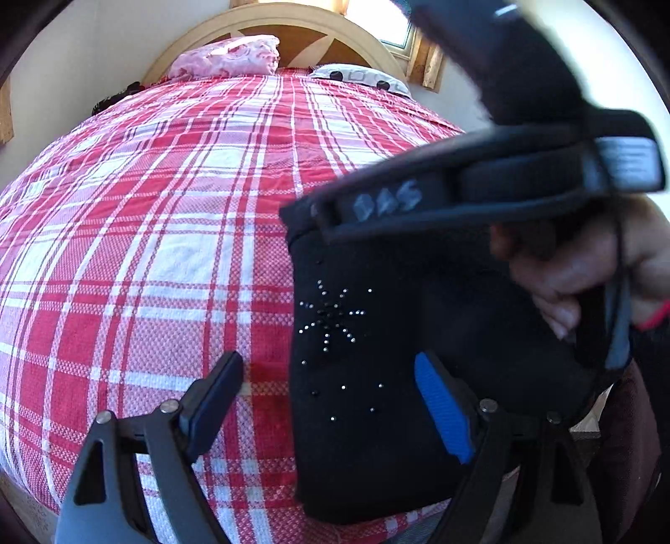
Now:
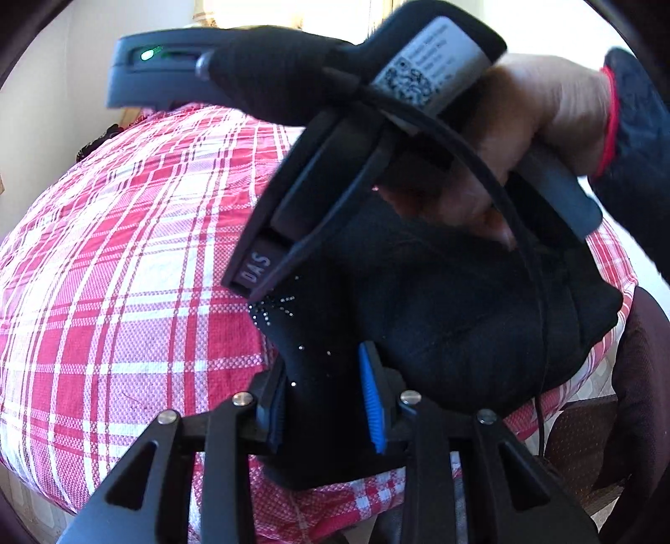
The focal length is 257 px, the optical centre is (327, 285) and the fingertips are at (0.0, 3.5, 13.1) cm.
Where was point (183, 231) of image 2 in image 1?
[215, 210]
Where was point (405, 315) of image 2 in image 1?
[478, 339]
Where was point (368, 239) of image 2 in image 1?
[450, 256]
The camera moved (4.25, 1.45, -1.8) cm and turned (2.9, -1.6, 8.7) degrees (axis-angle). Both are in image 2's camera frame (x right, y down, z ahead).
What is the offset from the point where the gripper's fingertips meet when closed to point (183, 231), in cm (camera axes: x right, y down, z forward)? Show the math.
Same point in image 1: (215, 210)
Lens distortion: too large to triangulate
Estimated depth ≈ 20.5 cm
Right of the camera ≈ -13.2 cm
Down from the camera ≈ -5.0 cm
Offset = (right, down, depth) - fingertips = (-13.2, -5.0, 20.5) - (0.0, 3.5, 13.1) = (-13.2, -8.5, 7.4) cm
Between the fingers? no
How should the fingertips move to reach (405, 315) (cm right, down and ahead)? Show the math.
Same point in image 1: (478, 339)
Lens distortion: too large to triangulate
Estimated depth ≈ 12.8 cm
Right of the camera = (x - centre x) * depth / focal length = (405 - 327) * 12.8 / 257 = 3.9 cm
Down from the camera = (y - centre y) * depth / focal length = (315 - 285) * 12.8 / 257 = 1.5 cm
Offset = (right, down, depth) - fingertips = (3.9, 1.5, 12.8) - (0.0, 3.5, 13.1) = (3.9, -2.0, -0.3) cm
Between the fingers? no
